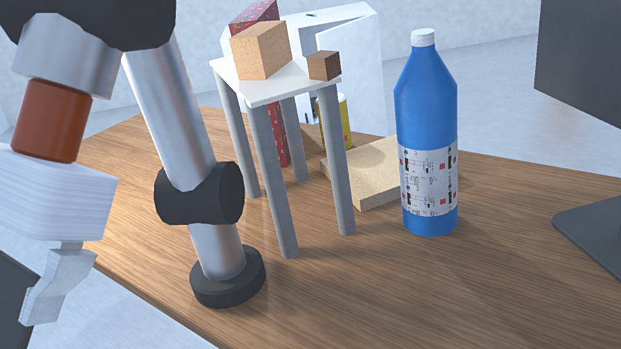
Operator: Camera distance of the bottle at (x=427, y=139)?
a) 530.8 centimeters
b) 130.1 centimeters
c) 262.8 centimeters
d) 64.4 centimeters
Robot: d
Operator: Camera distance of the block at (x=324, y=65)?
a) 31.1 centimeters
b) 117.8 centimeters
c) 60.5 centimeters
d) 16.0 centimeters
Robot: c
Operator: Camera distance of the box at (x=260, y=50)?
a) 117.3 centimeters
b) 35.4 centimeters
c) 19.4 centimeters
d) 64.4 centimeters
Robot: d
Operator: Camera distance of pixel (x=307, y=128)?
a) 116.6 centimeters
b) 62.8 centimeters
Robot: a
